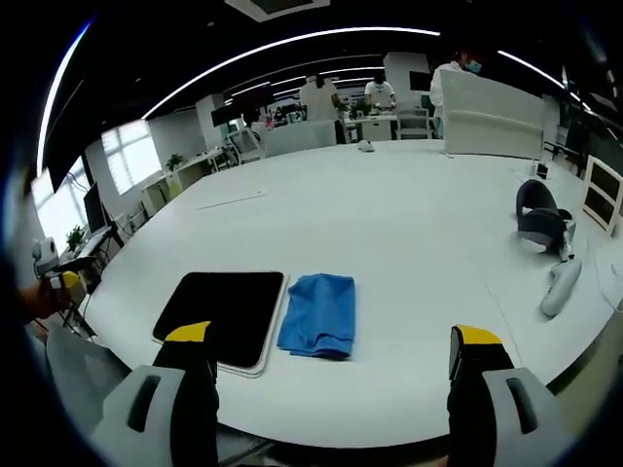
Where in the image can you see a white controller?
(557,283)

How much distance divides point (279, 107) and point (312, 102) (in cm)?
349.5

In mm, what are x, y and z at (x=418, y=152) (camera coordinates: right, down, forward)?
(408, -364, 764)

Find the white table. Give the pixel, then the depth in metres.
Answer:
(389, 213), 0.404 metres

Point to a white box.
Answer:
(492, 117)

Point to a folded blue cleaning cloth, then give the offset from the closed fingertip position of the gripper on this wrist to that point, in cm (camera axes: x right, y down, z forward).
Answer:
[318,313], offset (-1.6, 3.2, 9.2)

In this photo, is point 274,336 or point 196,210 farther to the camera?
point 196,210

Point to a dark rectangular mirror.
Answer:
[226, 313]

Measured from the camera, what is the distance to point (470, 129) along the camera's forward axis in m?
0.61

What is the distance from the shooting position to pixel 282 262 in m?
0.34

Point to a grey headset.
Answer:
(537, 226)

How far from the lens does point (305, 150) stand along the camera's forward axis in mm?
1094

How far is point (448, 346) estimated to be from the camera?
171mm

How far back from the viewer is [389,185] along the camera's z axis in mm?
516

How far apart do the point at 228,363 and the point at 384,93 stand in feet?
12.94

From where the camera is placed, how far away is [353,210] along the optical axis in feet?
1.44

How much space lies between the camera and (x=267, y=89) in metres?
2.18

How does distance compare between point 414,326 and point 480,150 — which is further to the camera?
point 480,150

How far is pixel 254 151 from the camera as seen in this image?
2.13 m

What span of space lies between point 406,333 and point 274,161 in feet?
3.32

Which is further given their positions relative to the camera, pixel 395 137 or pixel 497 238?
pixel 395 137

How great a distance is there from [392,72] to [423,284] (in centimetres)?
565.8

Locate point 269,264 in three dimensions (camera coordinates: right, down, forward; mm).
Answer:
(-93, 47, 342)
